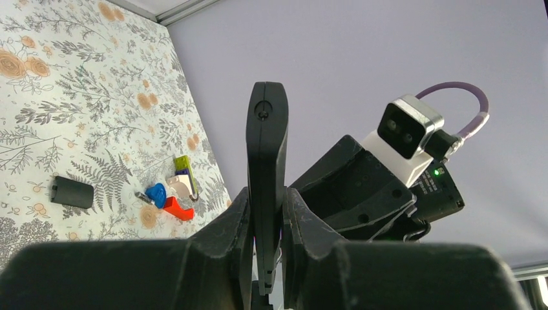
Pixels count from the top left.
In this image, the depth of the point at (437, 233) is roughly 82.8 centimetres.
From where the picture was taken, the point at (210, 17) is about 83.2 centimetres away.
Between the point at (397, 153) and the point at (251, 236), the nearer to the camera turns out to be the point at (251, 236).
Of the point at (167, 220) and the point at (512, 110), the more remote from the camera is the point at (512, 110).
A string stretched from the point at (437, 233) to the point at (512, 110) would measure 39.3 centimetres.
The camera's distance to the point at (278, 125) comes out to 8.8 centimetres.
